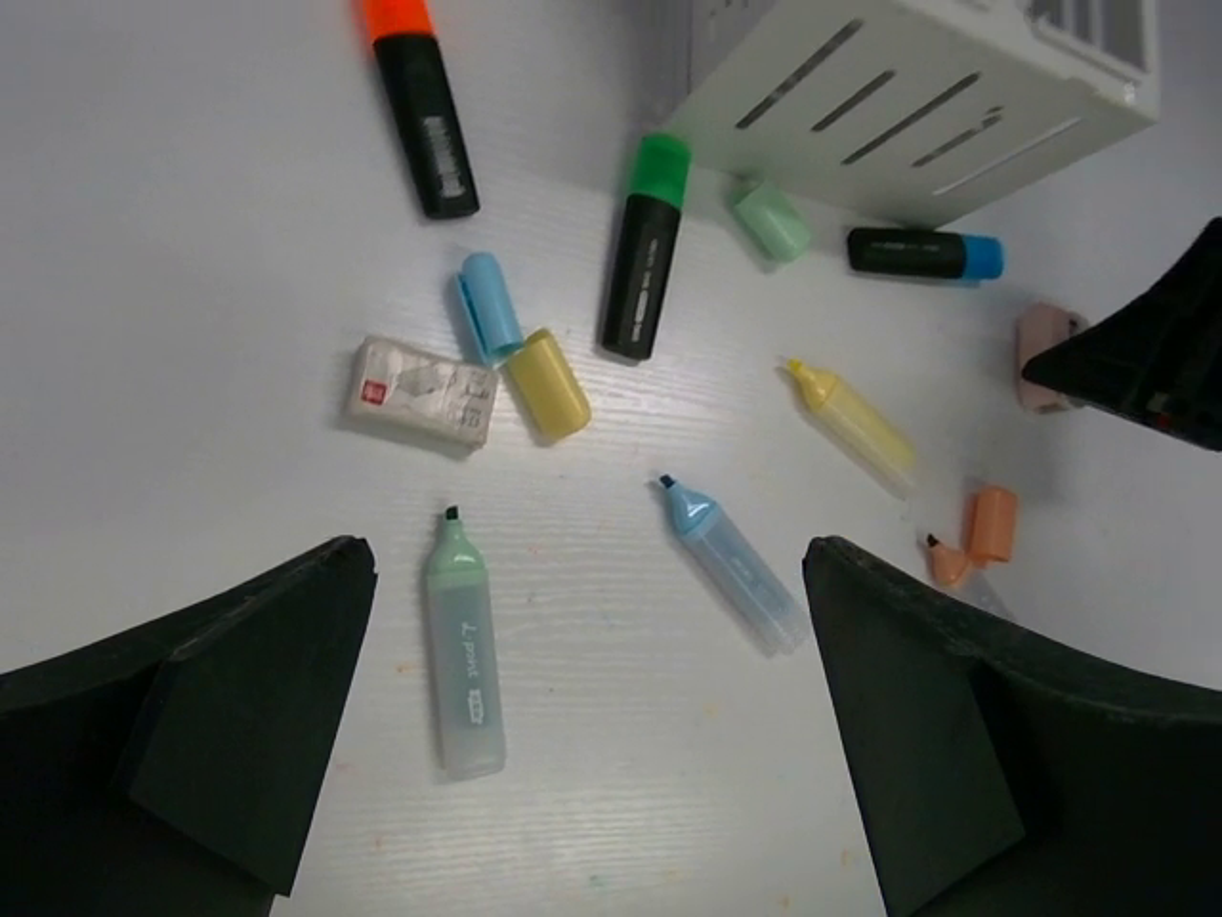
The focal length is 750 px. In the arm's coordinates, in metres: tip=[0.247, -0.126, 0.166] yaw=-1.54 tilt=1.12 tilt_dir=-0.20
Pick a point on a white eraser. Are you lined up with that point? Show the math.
White eraser: at (409, 386)
Spot straight below the gripper: (435, 576)
Error right in the image ≈ -0.014 m
Error up in the image ≈ 0.071 m
Image right, in the arm's axes = (cos(yaw), sin(yaw)) = (cos(-1.54), sin(-1.54)) = (0.031, -1.000)
Image up, in the arm's axes = (-sin(yaw), cos(yaw)) = (1.000, 0.031)
Move = error right · image right + error up · image up = -0.014 · (0.031, -1.000) + 0.071 · (1.000, 0.031) = (0.071, 0.016) m
Target = tip + move = (0.247, -0.126) + (0.071, 0.016) = (0.318, -0.110) m
Length of the move = √(0.071² + 0.016²) = 0.073 m
Lined up (within 0.02 m)? 0.073 ≥ 0.02, so no
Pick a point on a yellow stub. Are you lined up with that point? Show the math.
Yellow stub: at (541, 371)
Spot straight below the gripper: (435, 576)
Error right in the image ≈ 0.038 m
Error up in the image ≈ 0.083 m
Image right, in the arm's axes = (cos(yaw), sin(yaw)) = (cos(-1.54), sin(-1.54)) = (0.031, -1.000)
Image up, in the arm's axes = (-sin(yaw), cos(yaw)) = (1.000, 0.031)
Move = error right · image right + error up · image up = 0.038 · (0.031, -1.000) + 0.083 · (1.000, 0.031) = (0.084, -0.035) m
Target = tip + move = (0.247, -0.126) + (0.084, -0.035) = (0.331, -0.161) m
Length of the move = √(0.084² + (-0.035)²) = 0.091 m
Lined up (within 0.02 m)? 0.091 ≥ 0.02, so no
